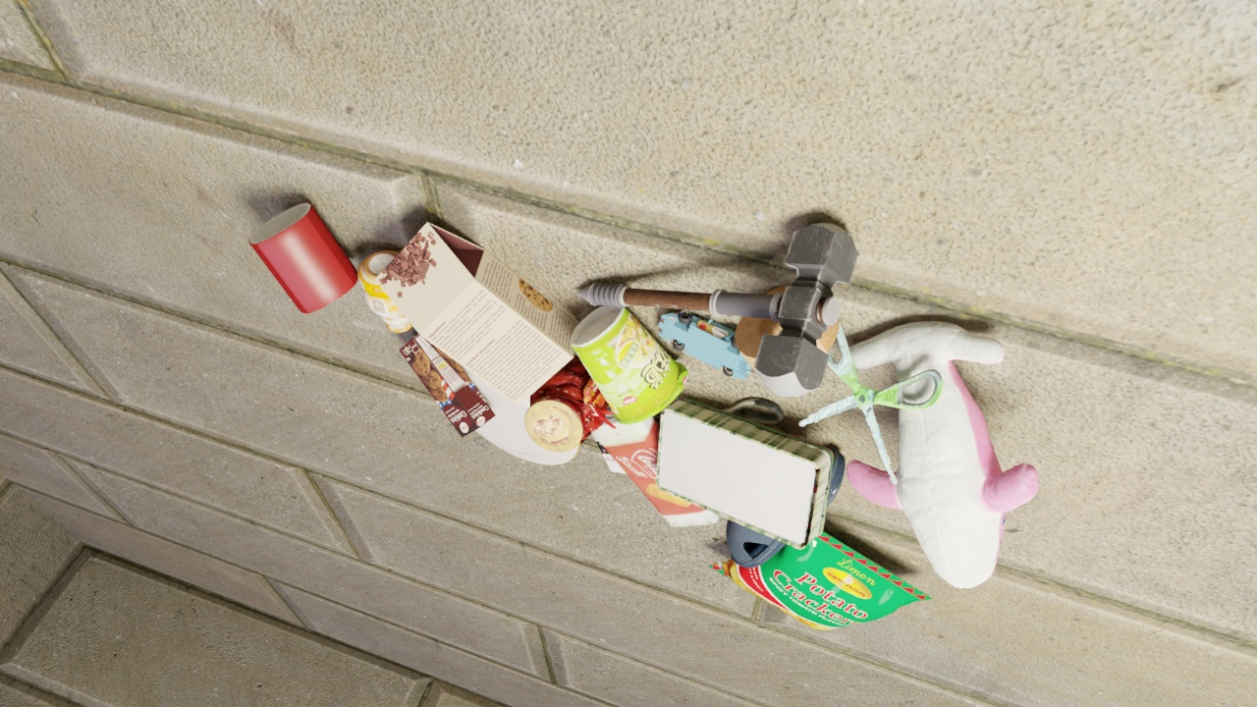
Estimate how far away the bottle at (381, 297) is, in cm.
106.2
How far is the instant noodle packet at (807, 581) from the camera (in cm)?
123.9
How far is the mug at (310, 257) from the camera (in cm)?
104.1
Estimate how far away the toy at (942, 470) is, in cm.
87.0
